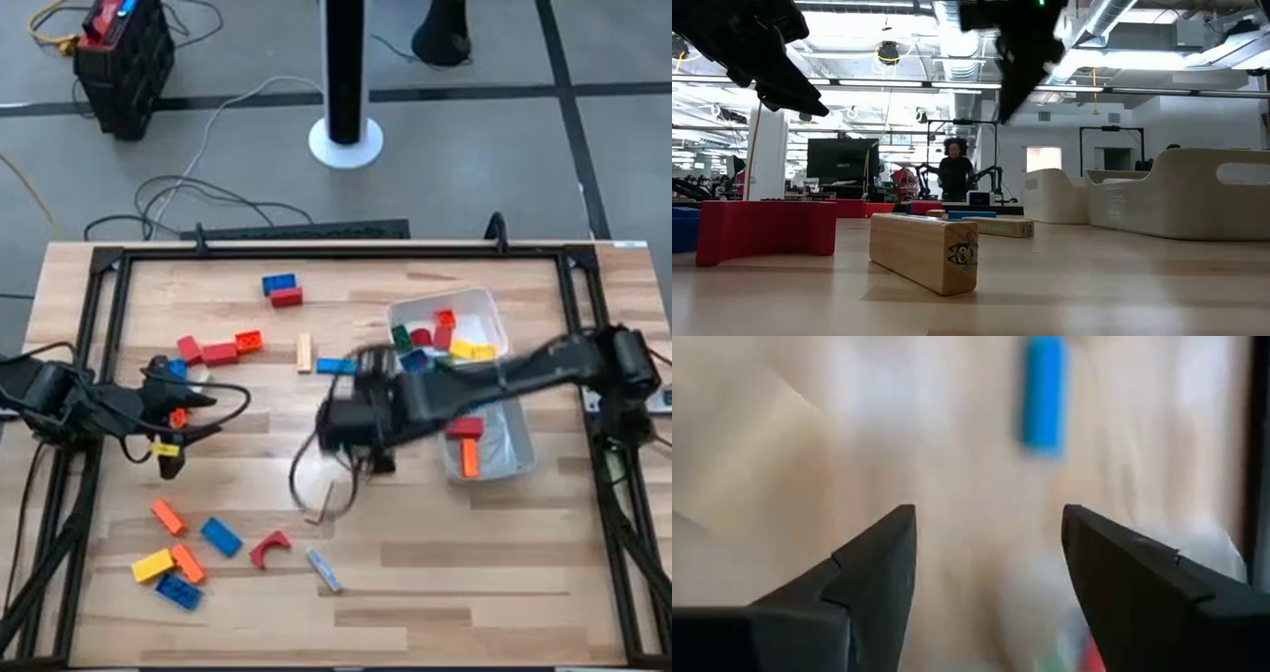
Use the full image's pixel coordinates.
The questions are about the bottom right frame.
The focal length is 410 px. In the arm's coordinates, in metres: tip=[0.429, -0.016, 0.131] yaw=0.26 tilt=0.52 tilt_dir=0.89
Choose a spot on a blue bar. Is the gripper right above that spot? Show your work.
Blue bar: at (1044, 389)
Where the gripper would land: (877, 472)
Offset right in the image ~ 0.101 m
Offset up in the image ~ 0.050 m
Image right, in the arm's axes = (cos(yaw), sin(yaw)) = (cos(0.26), sin(0.26)) = (0.966, 0.257)
Image up, in the arm's axes = (-sin(yaw), cos(yaw)) = (-0.257, 0.966)
Move = offset right * image right + offset up * image up = 0.101 * (0.966, 0.257) + 0.050 * (-0.257, 0.966) = (0.085, 0.074) m
Goal = tip + move = (0.429, -0.016) + (0.085, 0.074) = (0.514, 0.058) m
Length of the move = sqrt(0.085**2 + 0.074**2) = 0.113 m
Lined up (within 0.02 m)? 0.113 >= 0.02, so no
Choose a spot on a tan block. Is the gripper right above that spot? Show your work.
Tan block: at (741, 446)
Where the gripper would land: (877, 472)
Offset right in the image ~ -0.068 m
Offset up in the image ~ 0.016 m
Image right, in the arm's axes = (cos(yaw), sin(yaw)) = (cos(0.26), sin(0.26)) = (0.966, 0.257)
Image up, in the arm's axes = (-sin(yaw), cos(yaw)) = (-0.257, 0.966)
Move = offset right * image right + offset up * image up = -0.068 * (0.966, 0.257) + 0.016 * (-0.257, 0.966) = (-0.070, -0.002) m
Goal = tip + move = (0.429, -0.016) + (-0.070, -0.002) = (0.359, -0.018) m
Length of the move = sqrt((-0.070)**2 + (-0.002)**2) = 0.070 m
Lined up (within 0.02 m)? 0.070 >= 0.02, so no
